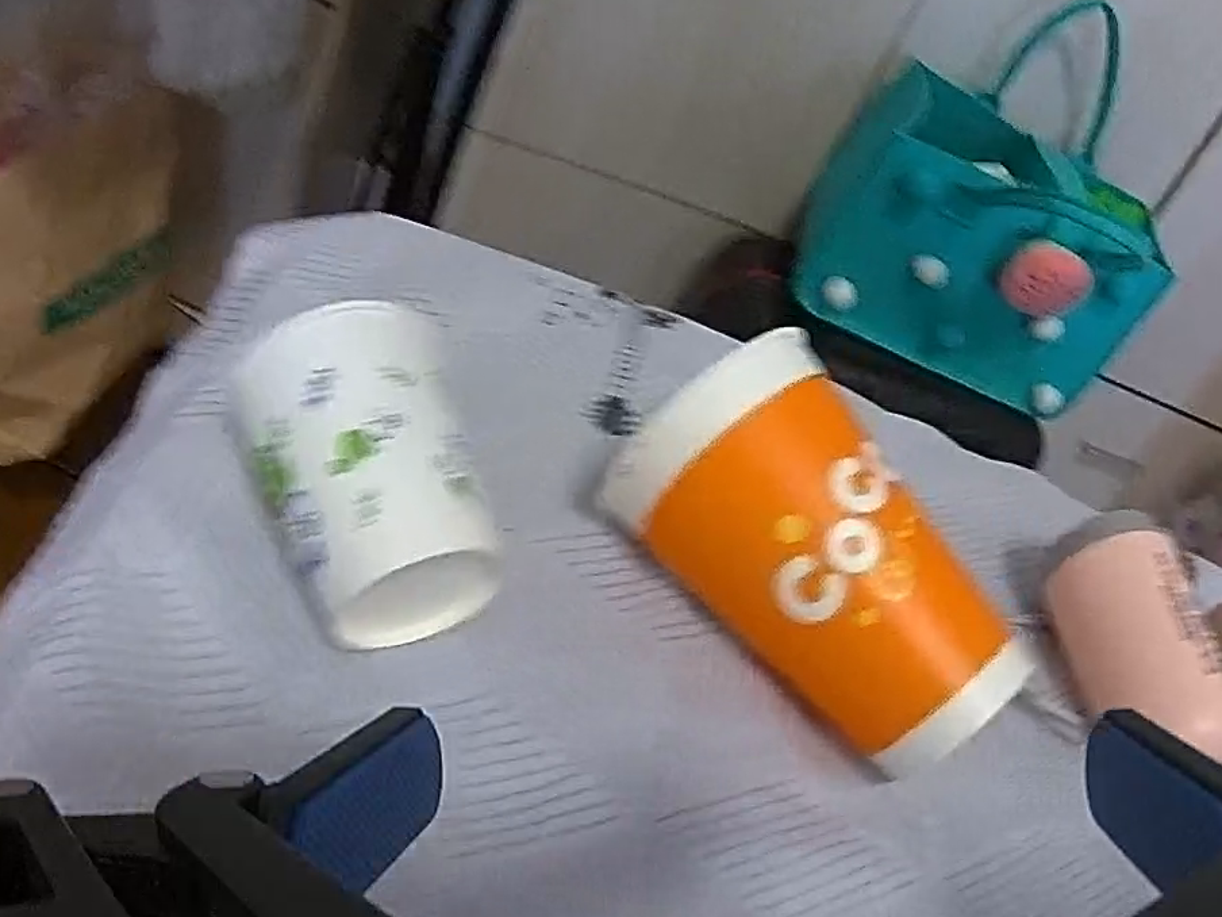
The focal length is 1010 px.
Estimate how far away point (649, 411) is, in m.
0.404
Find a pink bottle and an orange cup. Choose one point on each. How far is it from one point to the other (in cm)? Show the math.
Pink bottle: pixel (1128, 620), depth ≈ 38.4 cm
Orange cup: pixel (752, 486), depth ≈ 30.4 cm
Offset in the image plane ≈ 15.9 cm
Depth offset = 38.4 - 30.4 = 8.0 cm
Distance = √(offset in the image plane² + depth offset²) = √(15.9² + 8.0²) = 17.8 cm
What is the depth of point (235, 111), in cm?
93.1
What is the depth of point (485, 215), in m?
0.944
